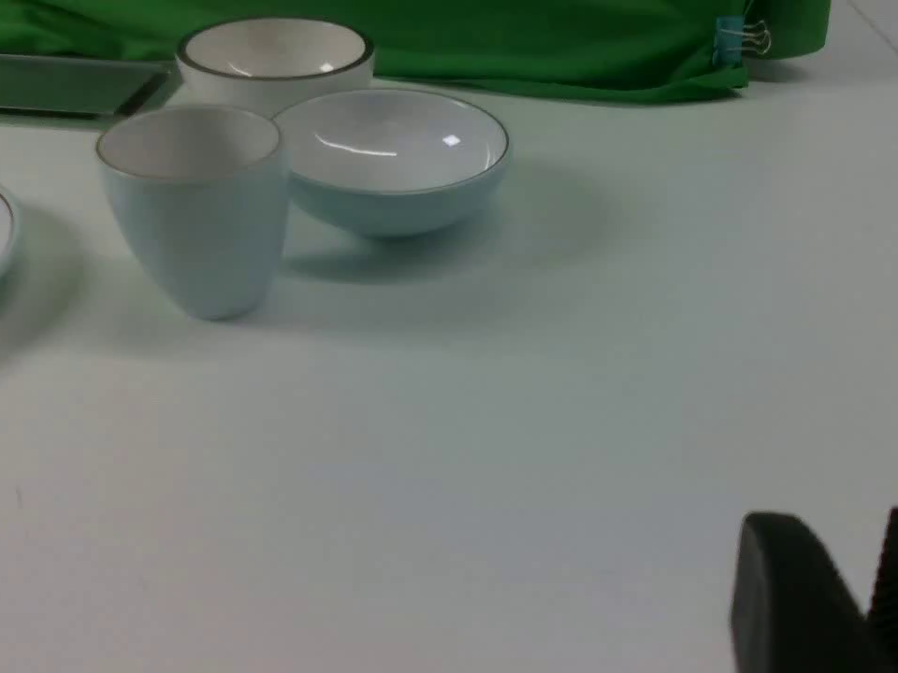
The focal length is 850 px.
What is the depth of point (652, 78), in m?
0.634
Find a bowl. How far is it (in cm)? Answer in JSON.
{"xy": [244, 57], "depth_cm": 56.3}
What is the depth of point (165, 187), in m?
0.327
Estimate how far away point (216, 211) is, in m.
0.341
